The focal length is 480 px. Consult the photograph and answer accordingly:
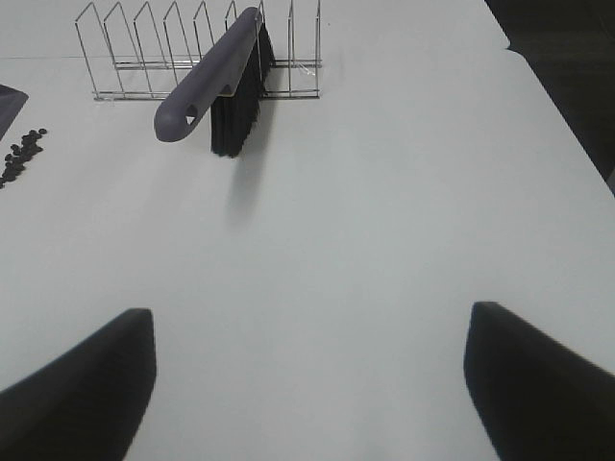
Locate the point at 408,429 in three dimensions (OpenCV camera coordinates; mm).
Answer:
(72, 153, 343)

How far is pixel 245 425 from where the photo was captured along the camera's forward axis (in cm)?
34.8

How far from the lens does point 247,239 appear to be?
0.47 metres

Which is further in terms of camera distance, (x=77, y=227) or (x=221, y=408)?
(x=77, y=227)

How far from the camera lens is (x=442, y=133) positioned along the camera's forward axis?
1.876ft

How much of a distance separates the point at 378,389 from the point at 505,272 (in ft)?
0.54

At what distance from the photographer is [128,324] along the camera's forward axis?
105 mm

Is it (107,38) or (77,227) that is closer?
(77,227)

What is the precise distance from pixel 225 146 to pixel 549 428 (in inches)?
19.60

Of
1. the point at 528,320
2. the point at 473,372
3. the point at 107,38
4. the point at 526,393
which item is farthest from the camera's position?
the point at 107,38

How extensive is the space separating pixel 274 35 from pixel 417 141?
12.74 inches

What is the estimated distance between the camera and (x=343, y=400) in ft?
1.18

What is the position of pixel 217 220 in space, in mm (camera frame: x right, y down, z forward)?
(-91, 7, 486)

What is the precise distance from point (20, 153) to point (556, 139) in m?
0.62

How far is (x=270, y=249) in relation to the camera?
45.8 cm

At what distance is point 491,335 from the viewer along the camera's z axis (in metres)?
0.10

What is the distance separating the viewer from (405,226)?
0.47 m

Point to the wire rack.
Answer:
(145, 53)
